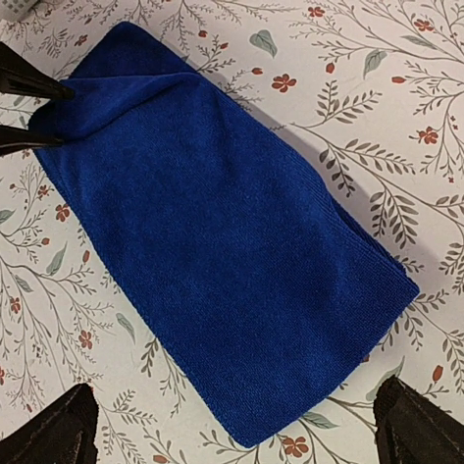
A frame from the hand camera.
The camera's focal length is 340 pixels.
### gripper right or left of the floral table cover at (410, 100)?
Left.

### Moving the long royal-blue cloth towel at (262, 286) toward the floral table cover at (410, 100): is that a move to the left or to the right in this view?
Right.

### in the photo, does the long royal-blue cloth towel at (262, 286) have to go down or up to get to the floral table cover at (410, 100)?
Up.

